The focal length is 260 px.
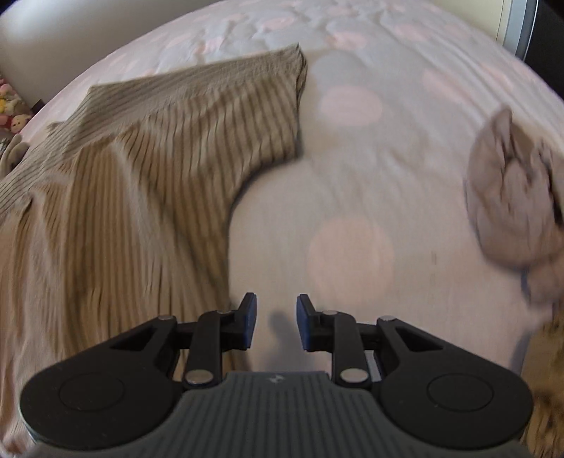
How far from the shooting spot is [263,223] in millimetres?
242

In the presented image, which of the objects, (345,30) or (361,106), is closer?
(361,106)

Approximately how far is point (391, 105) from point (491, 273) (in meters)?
0.219

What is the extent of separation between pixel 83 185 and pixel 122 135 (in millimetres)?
93

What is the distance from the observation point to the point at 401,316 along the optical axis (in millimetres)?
185

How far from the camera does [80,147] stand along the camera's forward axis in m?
0.344

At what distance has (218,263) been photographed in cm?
23.1

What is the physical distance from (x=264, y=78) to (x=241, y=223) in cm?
21.8

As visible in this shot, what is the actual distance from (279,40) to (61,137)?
462 mm

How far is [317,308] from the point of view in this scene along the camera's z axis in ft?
0.667

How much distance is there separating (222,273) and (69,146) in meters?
0.406

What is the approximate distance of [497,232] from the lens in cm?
16.1

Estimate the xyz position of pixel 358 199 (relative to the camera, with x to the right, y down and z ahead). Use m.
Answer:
(0.074, -0.036, 0.232)

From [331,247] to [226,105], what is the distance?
22.5 centimetres

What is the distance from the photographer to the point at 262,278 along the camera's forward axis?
0.729ft

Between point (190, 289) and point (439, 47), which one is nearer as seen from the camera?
point (190, 289)

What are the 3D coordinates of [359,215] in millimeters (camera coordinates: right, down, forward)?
(73, -20, 226)

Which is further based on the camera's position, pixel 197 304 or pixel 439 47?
pixel 439 47

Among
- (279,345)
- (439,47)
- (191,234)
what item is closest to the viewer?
(279,345)

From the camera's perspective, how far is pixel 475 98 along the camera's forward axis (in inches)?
9.92

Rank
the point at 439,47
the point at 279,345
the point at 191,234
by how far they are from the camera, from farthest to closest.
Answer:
the point at 439,47
the point at 191,234
the point at 279,345

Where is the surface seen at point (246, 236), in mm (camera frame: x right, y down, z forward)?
(-28, -2, 240)

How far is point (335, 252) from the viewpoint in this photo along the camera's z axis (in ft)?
0.716
